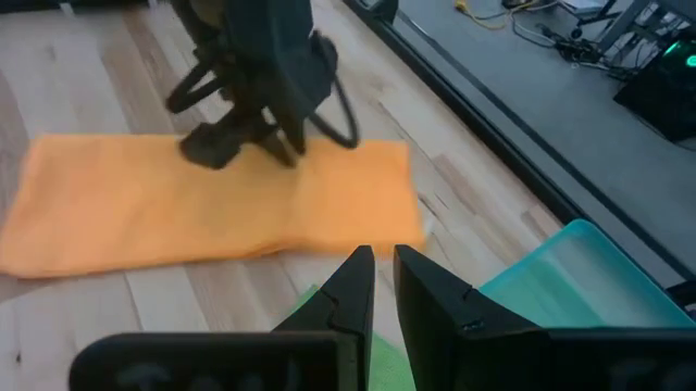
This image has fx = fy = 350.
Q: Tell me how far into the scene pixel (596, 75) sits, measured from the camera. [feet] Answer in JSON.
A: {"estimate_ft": 8.1}
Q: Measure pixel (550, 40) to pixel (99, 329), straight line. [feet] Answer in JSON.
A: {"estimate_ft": 10.5}
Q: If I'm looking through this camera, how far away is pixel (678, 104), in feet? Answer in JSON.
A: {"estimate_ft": 6.8}
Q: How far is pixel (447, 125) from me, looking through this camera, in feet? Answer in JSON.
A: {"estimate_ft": 1.6}
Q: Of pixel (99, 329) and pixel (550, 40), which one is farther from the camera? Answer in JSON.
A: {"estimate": "pixel (550, 40)"}
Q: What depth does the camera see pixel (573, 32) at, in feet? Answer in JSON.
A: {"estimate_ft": 8.9}
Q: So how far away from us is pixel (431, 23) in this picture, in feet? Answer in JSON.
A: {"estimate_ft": 8.1}
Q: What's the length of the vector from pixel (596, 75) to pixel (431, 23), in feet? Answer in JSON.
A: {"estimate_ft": 4.0}
